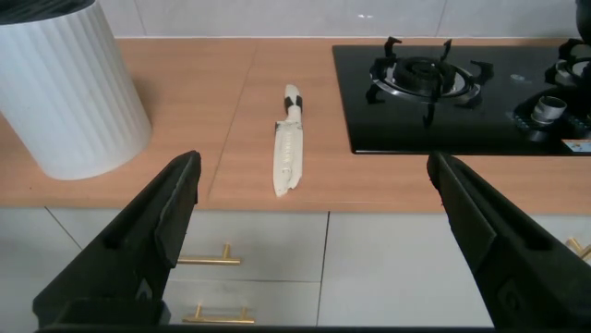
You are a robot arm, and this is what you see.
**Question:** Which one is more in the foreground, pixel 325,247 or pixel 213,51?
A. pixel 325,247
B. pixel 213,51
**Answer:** A

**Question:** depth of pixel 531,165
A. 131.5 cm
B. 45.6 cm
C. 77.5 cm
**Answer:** B

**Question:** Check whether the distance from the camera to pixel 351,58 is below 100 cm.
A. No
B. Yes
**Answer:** B

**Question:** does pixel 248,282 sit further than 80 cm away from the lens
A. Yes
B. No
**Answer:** B

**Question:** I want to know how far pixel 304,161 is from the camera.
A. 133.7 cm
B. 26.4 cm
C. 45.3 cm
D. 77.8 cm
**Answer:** C

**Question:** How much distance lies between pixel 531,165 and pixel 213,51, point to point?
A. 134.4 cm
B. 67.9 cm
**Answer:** B

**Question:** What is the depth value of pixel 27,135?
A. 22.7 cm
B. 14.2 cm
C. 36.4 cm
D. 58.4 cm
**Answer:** C

